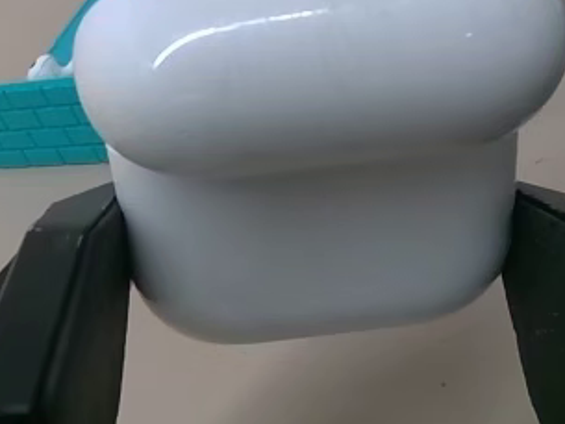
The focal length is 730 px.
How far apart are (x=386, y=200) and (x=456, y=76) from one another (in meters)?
0.02

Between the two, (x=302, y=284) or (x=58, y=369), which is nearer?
(x=58, y=369)

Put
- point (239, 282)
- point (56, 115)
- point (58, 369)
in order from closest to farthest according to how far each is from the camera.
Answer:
point (58, 369) → point (239, 282) → point (56, 115)

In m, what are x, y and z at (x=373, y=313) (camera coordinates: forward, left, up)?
(0.093, -0.011, -0.013)

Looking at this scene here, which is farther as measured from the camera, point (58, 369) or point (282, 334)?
point (282, 334)

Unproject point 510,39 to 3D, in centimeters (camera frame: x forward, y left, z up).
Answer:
(7.0, -2.2, 1.7)

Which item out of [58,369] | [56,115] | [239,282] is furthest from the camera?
[56,115]

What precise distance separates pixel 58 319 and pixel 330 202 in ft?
0.11

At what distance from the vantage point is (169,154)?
0.07 m

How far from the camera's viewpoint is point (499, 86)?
0.234ft

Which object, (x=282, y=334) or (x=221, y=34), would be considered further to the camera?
(x=282, y=334)

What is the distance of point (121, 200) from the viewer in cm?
8.6

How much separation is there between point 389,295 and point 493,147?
0.02 meters

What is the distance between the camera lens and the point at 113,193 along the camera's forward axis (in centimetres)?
8.9

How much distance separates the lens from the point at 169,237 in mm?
85

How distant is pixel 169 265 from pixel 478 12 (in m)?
0.04

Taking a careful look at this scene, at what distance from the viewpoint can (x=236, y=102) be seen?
69 mm

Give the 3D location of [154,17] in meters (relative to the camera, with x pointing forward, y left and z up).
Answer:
(0.069, 0.012, 0.019)

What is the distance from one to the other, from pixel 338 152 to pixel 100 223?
0.03 meters

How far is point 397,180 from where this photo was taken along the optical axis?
0.274 feet

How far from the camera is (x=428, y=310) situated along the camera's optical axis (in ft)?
0.31

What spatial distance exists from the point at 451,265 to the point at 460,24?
33 mm

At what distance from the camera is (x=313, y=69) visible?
2.72 inches
